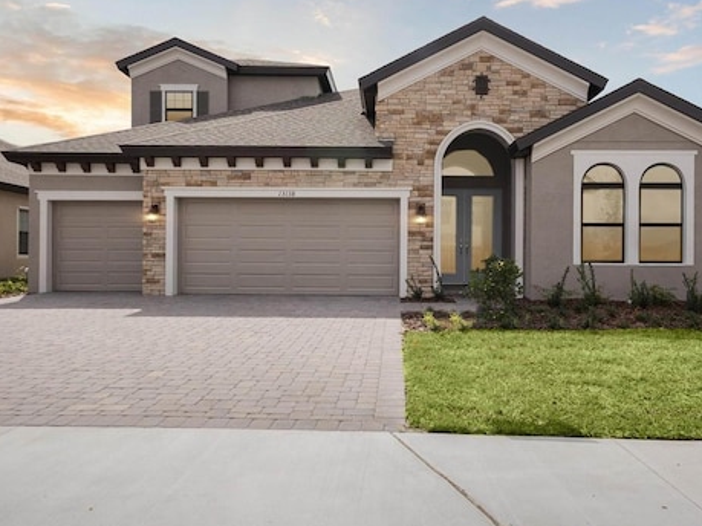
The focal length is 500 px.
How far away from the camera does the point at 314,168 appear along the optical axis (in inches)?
522

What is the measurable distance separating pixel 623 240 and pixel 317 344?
8246mm

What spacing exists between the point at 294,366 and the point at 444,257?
8.65 meters

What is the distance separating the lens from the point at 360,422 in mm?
4543

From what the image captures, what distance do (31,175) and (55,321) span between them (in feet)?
21.7

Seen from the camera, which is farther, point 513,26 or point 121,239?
point 121,239

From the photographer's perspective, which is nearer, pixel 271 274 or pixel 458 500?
pixel 458 500

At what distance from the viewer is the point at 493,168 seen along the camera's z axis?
46.8 ft

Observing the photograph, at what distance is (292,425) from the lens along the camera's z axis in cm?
451

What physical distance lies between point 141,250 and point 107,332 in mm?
6223

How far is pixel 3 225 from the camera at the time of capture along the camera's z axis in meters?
19.6

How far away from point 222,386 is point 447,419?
2.57 metres

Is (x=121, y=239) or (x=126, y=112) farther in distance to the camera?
(x=126, y=112)

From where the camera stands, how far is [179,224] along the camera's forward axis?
13.9m

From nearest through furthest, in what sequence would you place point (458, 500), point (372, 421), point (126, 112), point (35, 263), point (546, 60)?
1. point (458, 500)
2. point (372, 421)
3. point (546, 60)
4. point (35, 263)
5. point (126, 112)

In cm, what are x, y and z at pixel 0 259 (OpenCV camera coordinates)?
(-1279, -18, 1948)

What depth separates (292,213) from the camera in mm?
13646

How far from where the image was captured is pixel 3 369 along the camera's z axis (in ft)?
21.6

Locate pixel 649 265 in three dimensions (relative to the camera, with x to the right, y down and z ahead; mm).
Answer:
(7127, 58, 11499)

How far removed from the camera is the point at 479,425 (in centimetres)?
435

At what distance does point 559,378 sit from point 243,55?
2077 cm

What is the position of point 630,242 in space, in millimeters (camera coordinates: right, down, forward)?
(6706, -491, 11535)

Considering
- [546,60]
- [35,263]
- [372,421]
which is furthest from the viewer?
[35,263]
